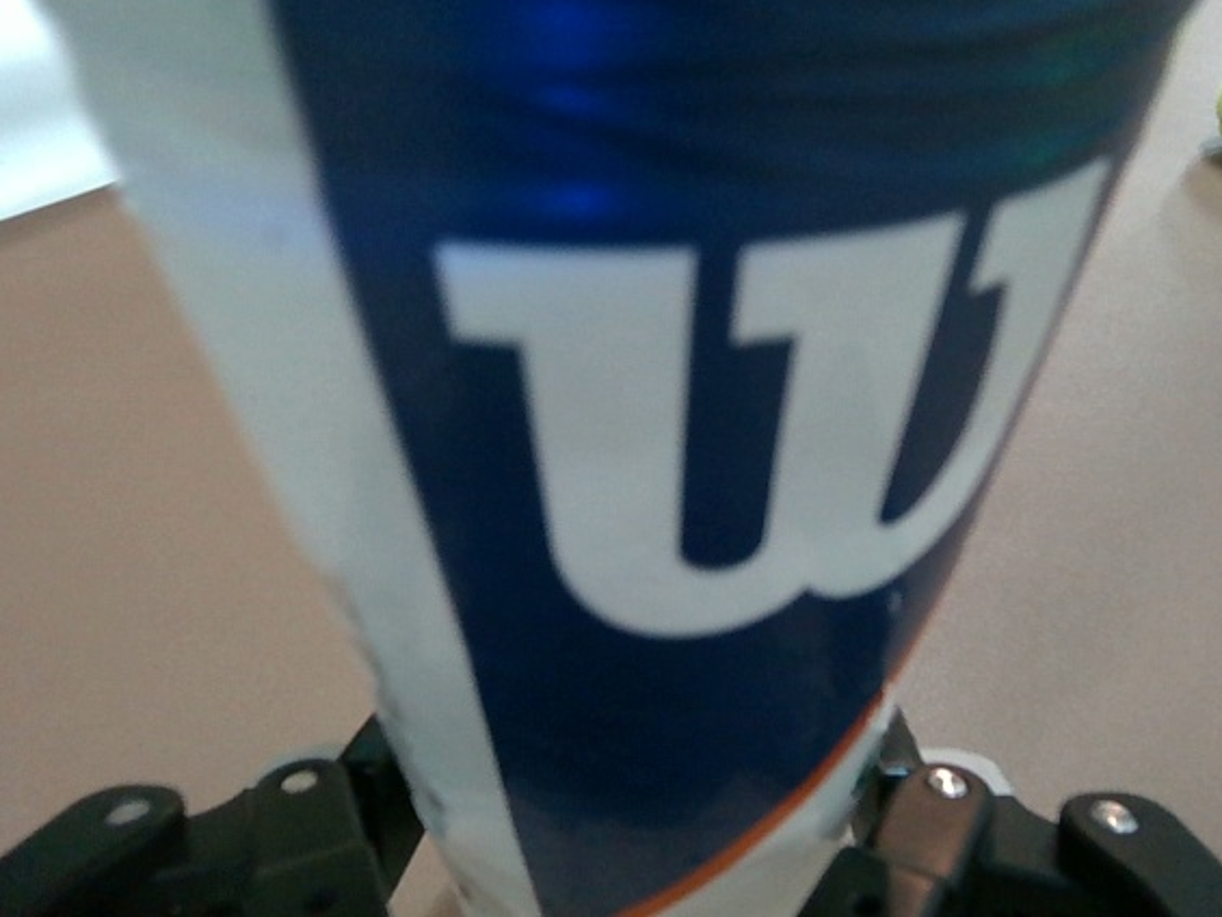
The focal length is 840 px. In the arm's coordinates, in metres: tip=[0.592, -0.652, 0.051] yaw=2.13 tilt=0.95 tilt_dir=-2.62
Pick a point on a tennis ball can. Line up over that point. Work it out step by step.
Tennis ball can: at (621, 234)
Going straight down, the gripper lands at: (646, 826)
Gap right in the image ~ 0.001 m
Gap up in the image ~ -0.038 m, after correcting for the viewing angle (in raw pixels, the point is above the landing spot)
Image right, in the arm's axes = (cos(yaw), sin(yaw)) = (cos(2.13), sin(2.13)) = (-0.531, 0.848)
Image up, in the arm's axes = (-sin(yaw), cos(yaw)) = (-0.848, -0.531)
Move = gap right * image right + gap up * image up = 0.001 * (-0.531, 0.848) + (-0.038) * (-0.848, -0.531) = (0.032, 0.021) m
New position = tip + move = (0.592, -0.652) + (0.032, 0.021) = (0.624, -0.631) m
Length of the move = sqrt(0.032**2 + 0.021**2) = 0.038 m
Already lined up (within 0.02 m)? 0.038 >= 0.02, so no
